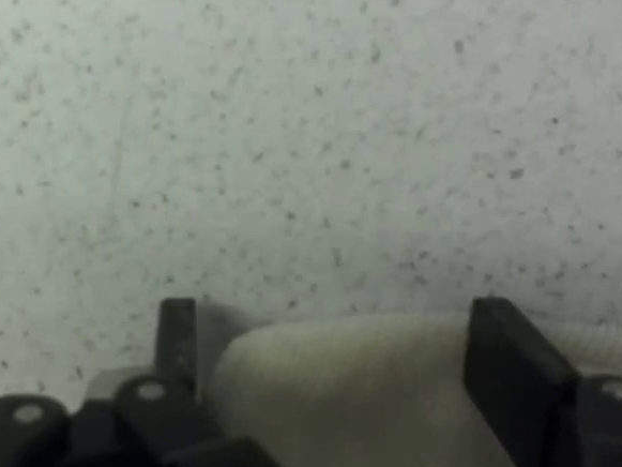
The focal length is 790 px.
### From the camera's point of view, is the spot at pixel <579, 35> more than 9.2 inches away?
No.

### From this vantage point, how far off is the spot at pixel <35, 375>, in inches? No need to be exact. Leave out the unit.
7

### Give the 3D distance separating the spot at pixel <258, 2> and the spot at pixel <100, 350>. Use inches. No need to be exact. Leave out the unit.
3

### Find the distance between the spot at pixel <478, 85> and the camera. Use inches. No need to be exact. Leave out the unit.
7

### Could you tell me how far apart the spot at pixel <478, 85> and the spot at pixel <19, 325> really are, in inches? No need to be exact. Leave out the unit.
4

